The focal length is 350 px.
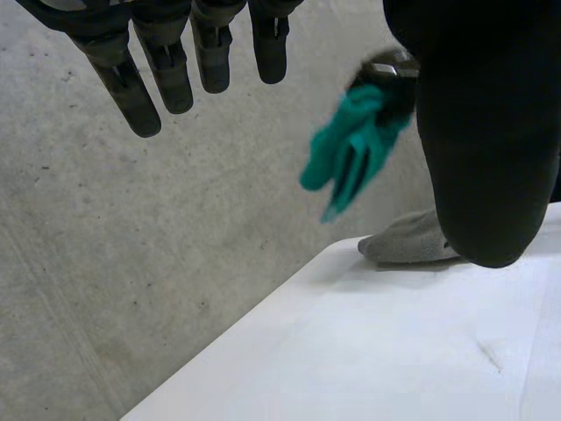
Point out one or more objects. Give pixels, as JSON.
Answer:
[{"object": "towel", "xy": [355, 149]}]

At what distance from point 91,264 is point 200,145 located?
0.33 m

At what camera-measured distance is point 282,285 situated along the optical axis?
2.723 ft

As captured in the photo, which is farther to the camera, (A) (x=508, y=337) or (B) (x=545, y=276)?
(B) (x=545, y=276)

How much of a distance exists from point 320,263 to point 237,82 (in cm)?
50.4

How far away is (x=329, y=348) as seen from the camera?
1.610 ft

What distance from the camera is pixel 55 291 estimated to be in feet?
1.78

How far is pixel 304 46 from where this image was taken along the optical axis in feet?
3.54

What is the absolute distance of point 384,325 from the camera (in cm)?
48.4

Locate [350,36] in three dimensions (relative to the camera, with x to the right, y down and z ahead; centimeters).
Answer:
(25.6, -65.9, 127.3)

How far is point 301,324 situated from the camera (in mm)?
594

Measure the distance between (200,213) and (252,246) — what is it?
0.497ft

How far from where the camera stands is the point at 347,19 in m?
1.28

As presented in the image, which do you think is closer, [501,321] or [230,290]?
[501,321]

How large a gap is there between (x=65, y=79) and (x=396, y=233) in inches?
26.01

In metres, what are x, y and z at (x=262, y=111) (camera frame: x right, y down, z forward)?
(-0.050, -0.269, 0.912)

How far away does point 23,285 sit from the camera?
1.695ft

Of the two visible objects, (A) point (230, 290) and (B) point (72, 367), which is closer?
(B) point (72, 367)
